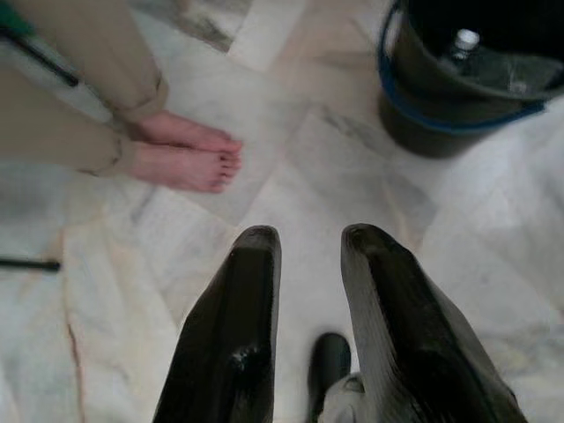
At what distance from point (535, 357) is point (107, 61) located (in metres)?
0.855

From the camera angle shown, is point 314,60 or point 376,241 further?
point 314,60

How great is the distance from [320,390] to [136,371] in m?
0.347

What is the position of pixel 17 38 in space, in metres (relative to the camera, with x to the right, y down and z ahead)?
(-0.517, -0.331, 0.696)

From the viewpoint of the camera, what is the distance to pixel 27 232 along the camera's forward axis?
76.1 cm

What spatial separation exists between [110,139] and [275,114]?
340 mm

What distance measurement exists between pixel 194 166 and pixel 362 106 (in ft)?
1.254

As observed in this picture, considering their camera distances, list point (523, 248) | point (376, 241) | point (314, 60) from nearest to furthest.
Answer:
point (376, 241)
point (523, 248)
point (314, 60)

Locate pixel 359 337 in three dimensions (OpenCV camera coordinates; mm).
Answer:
(18, 31, 86)

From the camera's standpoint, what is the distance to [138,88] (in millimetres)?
578

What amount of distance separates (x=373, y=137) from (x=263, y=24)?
14.65 inches

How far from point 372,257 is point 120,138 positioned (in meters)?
0.627

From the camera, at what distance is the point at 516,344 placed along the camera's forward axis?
2.121 ft

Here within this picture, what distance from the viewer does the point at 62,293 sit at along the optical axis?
71.5 cm

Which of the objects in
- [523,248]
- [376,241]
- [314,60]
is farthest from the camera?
[314,60]

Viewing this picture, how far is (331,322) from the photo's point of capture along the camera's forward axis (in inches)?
26.16

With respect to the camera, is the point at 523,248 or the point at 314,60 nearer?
the point at 523,248

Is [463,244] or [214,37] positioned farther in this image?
[214,37]

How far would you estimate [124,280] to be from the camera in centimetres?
70.9

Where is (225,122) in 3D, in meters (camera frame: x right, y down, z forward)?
(-0.128, -0.187, 0.775)

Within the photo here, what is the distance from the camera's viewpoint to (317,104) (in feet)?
2.566

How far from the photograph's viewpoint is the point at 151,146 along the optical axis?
679 millimetres

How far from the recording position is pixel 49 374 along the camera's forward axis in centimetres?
68.0
